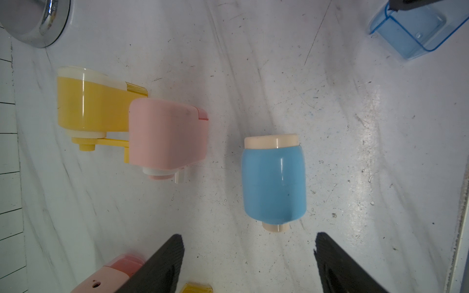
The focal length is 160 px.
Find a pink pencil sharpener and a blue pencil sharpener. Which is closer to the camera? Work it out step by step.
Pink pencil sharpener: pixel (168, 126), depth ≈ 15.2 cm
Blue pencil sharpener: pixel (274, 177), depth ≈ 12.4 cm
Comparison: 12.4 < 15.2
Closer to the camera: blue pencil sharpener
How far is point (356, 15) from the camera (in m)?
0.171
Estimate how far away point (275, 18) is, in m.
0.188
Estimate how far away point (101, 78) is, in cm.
17.7
